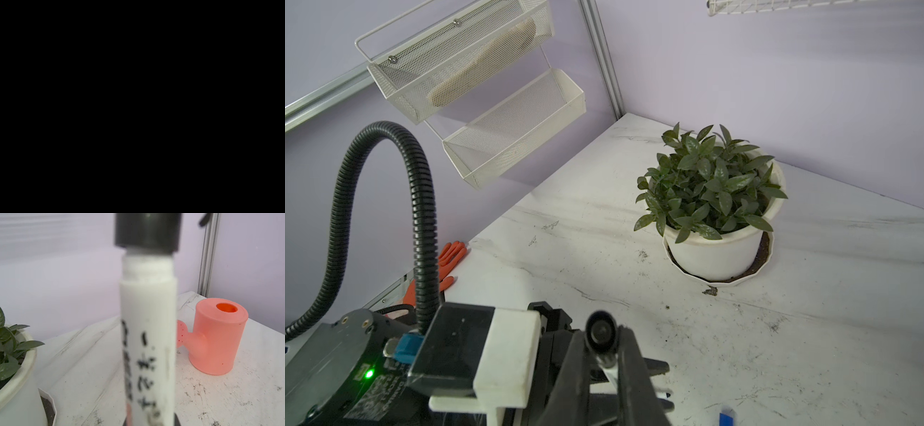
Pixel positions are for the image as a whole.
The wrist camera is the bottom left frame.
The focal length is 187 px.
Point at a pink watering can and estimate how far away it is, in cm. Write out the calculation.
Position in the image: (217, 338)
Edge pixels: (197, 369), (219, 298)
Size in the image = sqrt((219 - 197)^2 + (369 - 298)^2) = 74 px
Real size ≈ 14.2 cm
Distance = focal length * real size / size in the image = 187 * 14.2 / 74 = 35.9 cm
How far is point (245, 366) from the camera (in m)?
0.398
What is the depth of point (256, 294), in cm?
59.2
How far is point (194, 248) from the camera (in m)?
0.650
